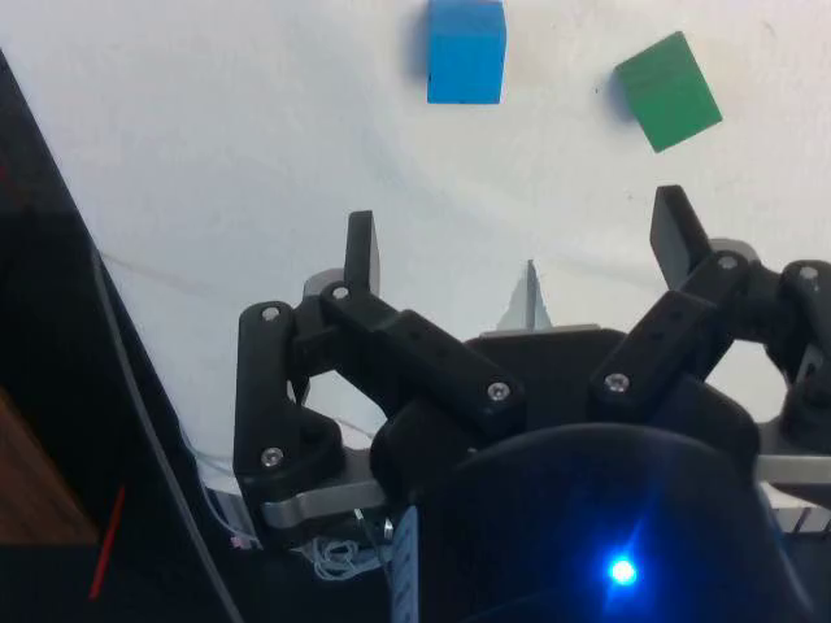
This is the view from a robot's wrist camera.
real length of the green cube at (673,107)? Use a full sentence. The longest side of the green cube at (673,107) is approximately 68 millimeters.
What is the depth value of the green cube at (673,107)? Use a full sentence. From the viewpoint of this photo, the green cube at (673,107) is 534 millimeters away.
